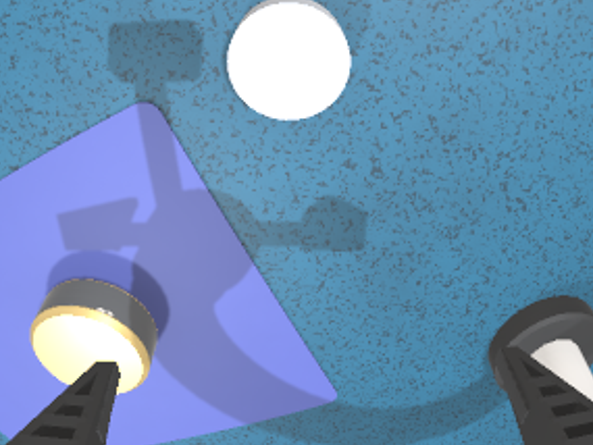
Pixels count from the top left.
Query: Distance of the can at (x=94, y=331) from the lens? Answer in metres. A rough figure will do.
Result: 0.30 m
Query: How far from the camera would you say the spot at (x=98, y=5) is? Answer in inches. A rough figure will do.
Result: 9 in
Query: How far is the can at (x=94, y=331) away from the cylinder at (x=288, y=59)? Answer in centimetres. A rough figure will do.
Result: 20 cm
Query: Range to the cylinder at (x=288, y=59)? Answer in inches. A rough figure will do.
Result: 9 in
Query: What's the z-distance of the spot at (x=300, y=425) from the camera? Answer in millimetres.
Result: 414 mm
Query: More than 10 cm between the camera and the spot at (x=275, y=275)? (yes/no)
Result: Yes
